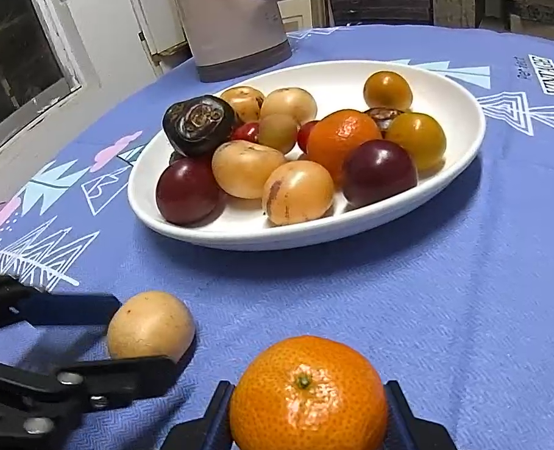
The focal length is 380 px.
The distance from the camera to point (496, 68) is 37.8 centimetres.
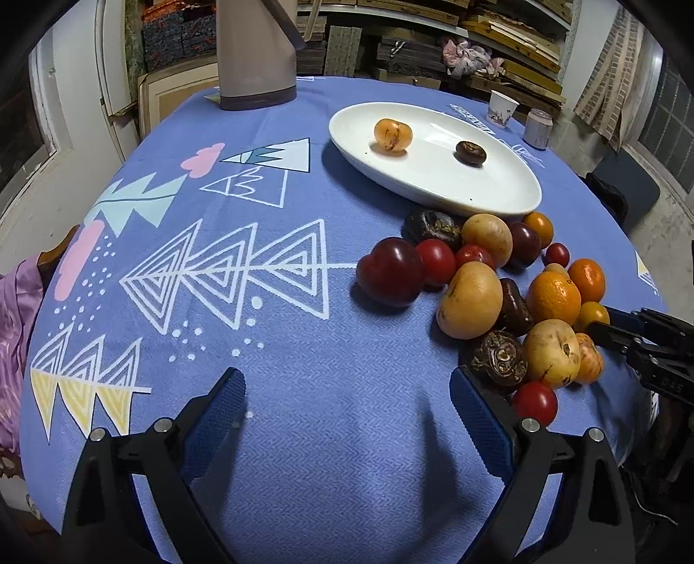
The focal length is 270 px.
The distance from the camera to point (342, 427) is 12.4 centimetres.
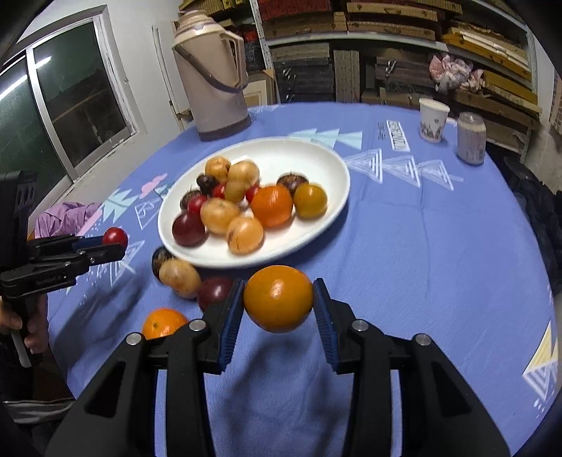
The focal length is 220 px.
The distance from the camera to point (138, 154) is 118.5 centimetres.
